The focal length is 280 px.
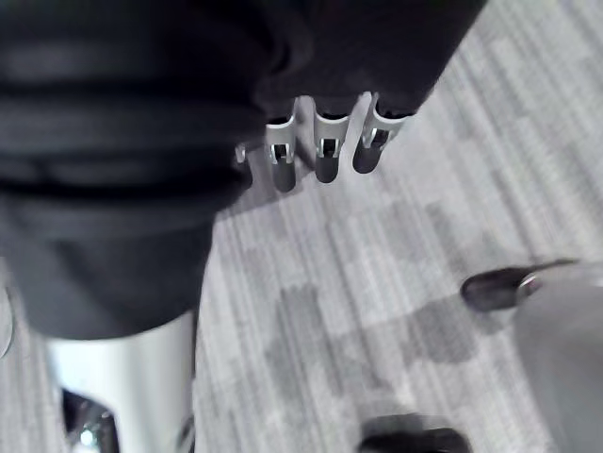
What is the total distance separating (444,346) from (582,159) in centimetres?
44.4

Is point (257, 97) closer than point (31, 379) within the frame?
Yes

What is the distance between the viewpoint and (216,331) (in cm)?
70.0

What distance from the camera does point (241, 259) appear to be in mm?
713

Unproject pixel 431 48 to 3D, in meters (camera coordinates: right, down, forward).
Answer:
(0.033, -0.045, 0.068)

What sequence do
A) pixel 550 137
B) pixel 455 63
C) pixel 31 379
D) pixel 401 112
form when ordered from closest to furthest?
pixel 401 112 → pixel 550 137 → pixel 455 63 → pixel 31 379

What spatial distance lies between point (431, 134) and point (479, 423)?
0.576m

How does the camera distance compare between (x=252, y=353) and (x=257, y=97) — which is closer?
(x=257, y=97)

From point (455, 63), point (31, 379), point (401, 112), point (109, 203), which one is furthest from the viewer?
point (31, 379)

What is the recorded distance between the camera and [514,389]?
1.664ft

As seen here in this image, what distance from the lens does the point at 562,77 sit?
56.7cm

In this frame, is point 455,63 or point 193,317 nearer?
point 193,317

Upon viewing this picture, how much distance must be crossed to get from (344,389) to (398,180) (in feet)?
1.499

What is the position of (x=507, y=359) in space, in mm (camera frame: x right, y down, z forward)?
(392, 222, 518)

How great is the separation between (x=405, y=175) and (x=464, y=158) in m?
0.118

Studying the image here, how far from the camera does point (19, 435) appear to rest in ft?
2.844

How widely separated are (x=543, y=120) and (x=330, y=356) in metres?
0.647

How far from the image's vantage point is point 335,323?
614mm

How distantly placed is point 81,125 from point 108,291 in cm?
2.8

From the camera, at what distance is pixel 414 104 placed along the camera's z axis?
3.88 inches

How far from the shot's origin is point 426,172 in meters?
0.612

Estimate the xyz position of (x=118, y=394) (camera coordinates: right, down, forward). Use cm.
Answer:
(-4.0, 3.6, 6.5)

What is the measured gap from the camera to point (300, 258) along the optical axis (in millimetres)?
664
